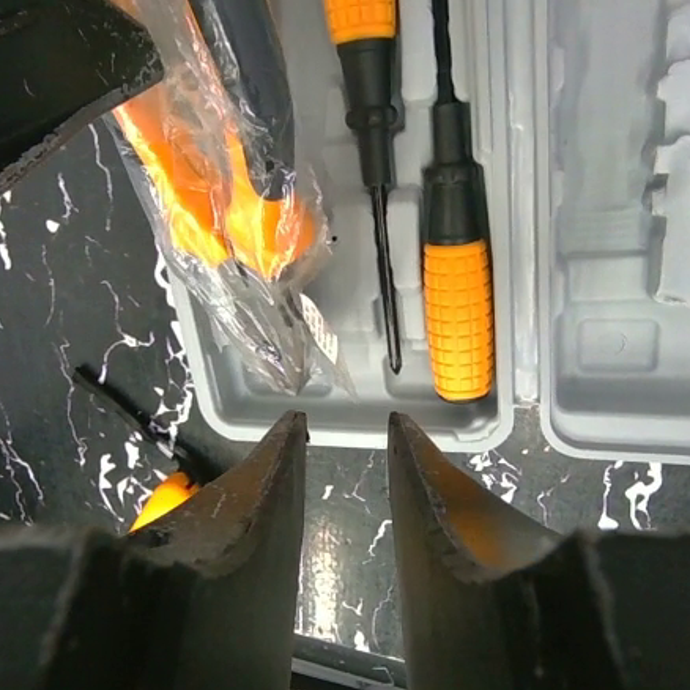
how far forward must the claw go to be level with the screwdriver at [456, 227]
Roughly is fine.
Answer:
Close to 7 cm.
teleop check: sideways distance from claw to the screwdriver at [456, 227]? Roughly is fine.
Answer:
3 cm right, roughly.
